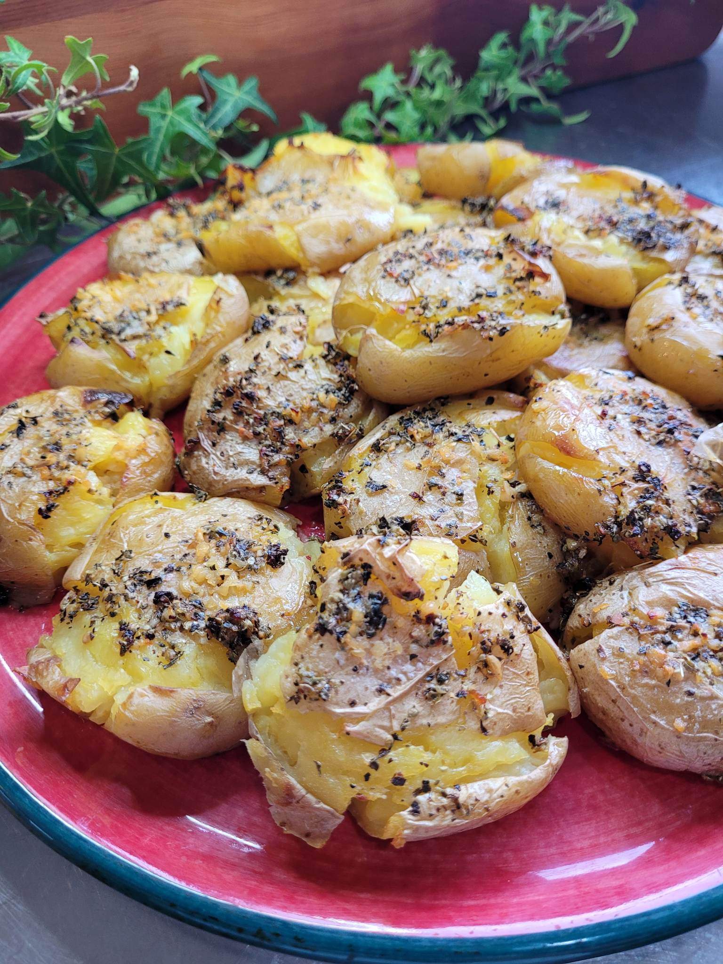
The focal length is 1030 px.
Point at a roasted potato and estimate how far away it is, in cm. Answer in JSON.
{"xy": [406, 699], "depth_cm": 19.4}
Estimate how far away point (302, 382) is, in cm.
25.3
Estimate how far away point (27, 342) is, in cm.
29.5
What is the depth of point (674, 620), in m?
0.204
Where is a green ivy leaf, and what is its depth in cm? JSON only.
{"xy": [172, 124], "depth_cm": 32.5}
